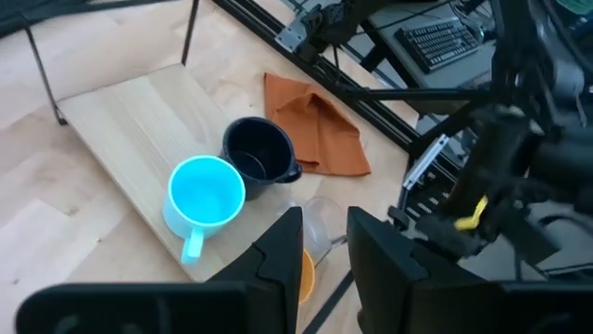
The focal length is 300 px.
the spot at pixel (462, 250) range from camera ... 0.279 meters
closest to lens, the spot at pixel (313, 58) or the spot at pixel (414, 107) ... the spot at pixel (313, 58)
depth at the spot at pixel (371, 260) ... 0.080 meters
depth order the spot at pixel (164, 132) vs the spot at pixel (340, 128) - farther ... the spot at pixel (340, 128)
the spot at pixel (396, 225) z-depth ... 0.643 meters
the spot at pixel (462, 250) / the spot at pixel (340, 128) distance ... 0.432 meters
d(the spot at pixel (313, 58), the spot at pixel (164, 132)) ... 0.412 meters
